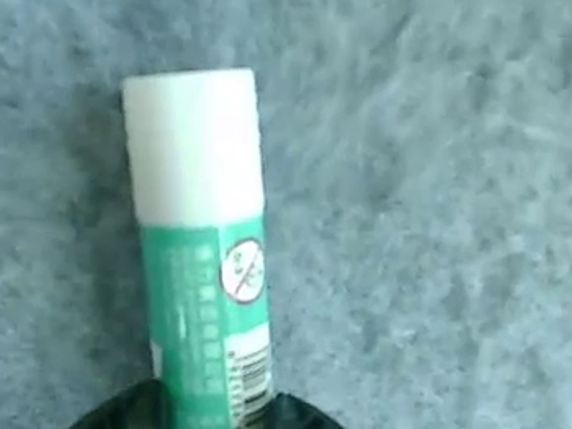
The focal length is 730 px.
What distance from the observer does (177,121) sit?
0.107 m

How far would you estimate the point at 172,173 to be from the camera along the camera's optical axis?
109 mm

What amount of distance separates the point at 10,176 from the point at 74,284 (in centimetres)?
2.1

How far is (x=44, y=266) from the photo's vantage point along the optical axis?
121mm

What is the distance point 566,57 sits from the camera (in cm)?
12.9

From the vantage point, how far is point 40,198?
0.391ft

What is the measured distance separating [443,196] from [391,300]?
2.0 cm

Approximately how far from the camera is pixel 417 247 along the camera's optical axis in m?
0.130

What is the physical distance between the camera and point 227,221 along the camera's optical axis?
0.111 metres

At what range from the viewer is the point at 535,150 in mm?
130

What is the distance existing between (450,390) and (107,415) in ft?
0.209

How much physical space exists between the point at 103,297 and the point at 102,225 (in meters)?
0.012

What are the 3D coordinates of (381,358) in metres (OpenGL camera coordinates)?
(0.017, -0.026, -0.133)

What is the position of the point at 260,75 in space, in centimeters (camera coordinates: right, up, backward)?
(-0.4, 2.2, -12.1)

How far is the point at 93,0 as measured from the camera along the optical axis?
11.5cm

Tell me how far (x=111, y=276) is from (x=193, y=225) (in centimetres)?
2.2

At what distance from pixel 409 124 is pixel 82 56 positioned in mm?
54

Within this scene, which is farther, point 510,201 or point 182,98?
point 510,201

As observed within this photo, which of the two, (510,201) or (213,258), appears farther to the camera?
(510,201)

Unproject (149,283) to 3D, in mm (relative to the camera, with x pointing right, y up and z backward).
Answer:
(-22, -11, -114)
